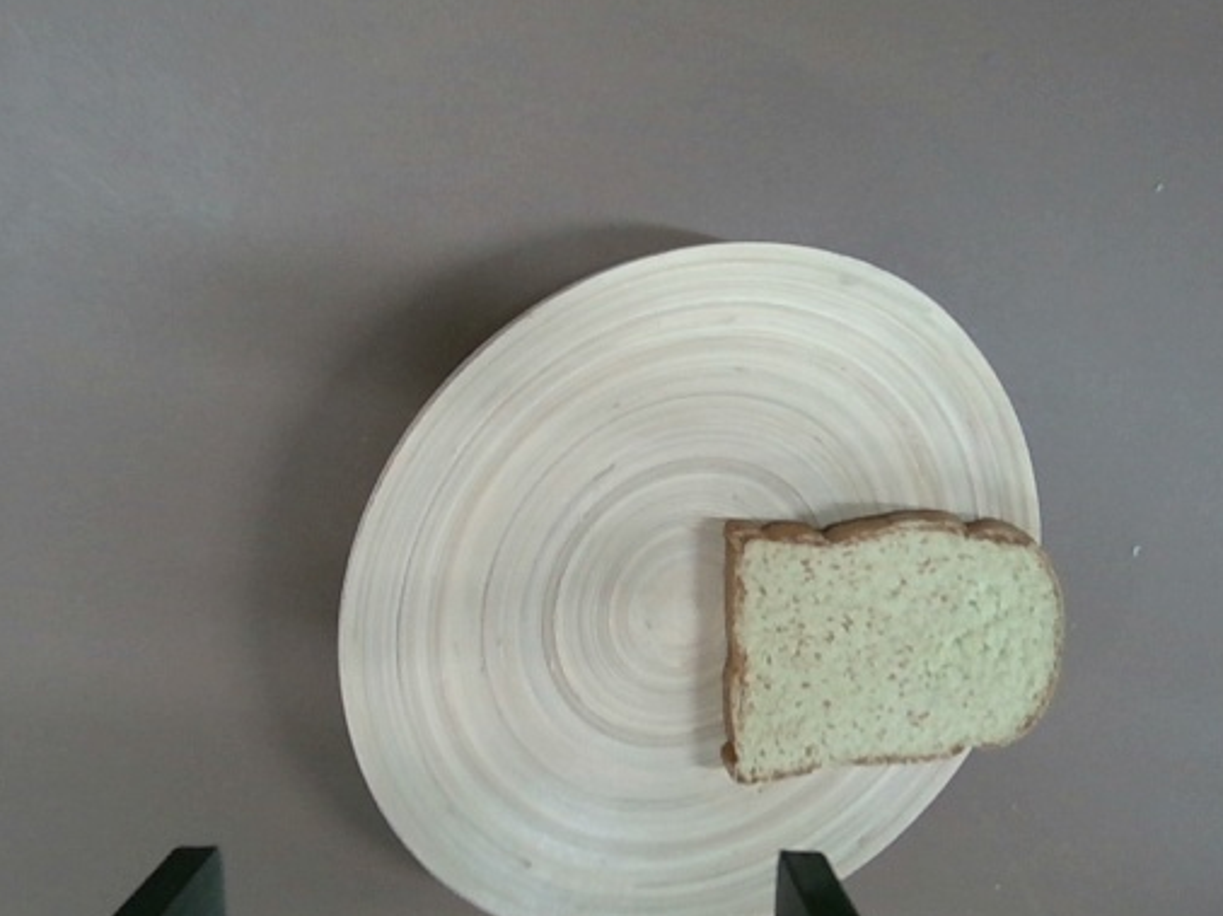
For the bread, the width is 14.5 centimeters.
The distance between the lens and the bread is 40.4 centimeters.
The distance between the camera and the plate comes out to 38.1 centimeters.
